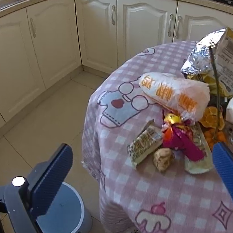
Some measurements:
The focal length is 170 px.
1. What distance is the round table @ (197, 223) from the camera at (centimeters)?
13.7cm
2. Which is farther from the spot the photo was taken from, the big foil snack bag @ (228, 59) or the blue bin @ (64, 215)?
the blue bin
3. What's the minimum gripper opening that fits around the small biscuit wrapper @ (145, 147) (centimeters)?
2.6cm
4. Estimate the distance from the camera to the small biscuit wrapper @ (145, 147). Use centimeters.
19.8cm
